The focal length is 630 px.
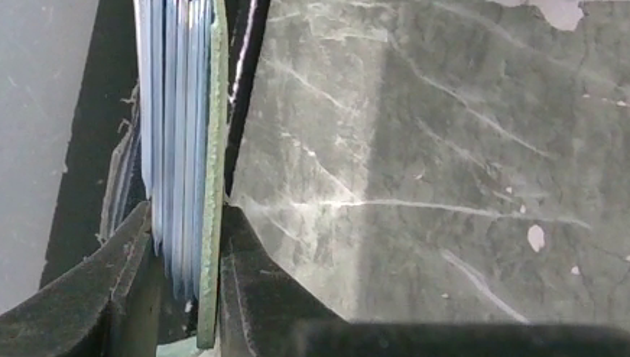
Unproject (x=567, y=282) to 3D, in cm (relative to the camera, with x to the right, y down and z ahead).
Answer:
(8.1, 3.4, 22.3)

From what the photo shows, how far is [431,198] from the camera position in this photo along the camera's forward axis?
24.9 centimetres

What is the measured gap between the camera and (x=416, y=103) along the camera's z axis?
256mm

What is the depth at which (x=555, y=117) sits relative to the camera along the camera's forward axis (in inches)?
9.08

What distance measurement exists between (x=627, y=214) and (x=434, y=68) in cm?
8.4

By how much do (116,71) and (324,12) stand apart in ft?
0.433

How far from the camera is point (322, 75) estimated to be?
279mm

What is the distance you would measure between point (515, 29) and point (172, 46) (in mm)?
165

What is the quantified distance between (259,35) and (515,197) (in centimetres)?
13.9

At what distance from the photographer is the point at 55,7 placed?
383 mm

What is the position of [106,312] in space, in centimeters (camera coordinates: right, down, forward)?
(-2.7, 1.8, 8.0)

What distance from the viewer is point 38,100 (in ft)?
1.243

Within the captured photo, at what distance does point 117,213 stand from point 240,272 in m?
0.249

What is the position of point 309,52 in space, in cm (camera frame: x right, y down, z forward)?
(-0.3, -5.7, 28.4)

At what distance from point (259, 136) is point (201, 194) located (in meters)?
0.182

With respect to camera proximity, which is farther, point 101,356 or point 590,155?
point 590,155

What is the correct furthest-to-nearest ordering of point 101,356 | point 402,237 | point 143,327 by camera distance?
point 402,237 > point 143,327 > point 101,356

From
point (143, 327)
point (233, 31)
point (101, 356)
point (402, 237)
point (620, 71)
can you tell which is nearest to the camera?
point (101, 356)

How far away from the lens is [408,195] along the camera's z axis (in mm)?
254

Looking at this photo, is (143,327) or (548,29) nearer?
(143,327)

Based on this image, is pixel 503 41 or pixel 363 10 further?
pixel 363 10

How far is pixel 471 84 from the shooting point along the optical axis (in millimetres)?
246

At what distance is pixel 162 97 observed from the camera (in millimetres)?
113
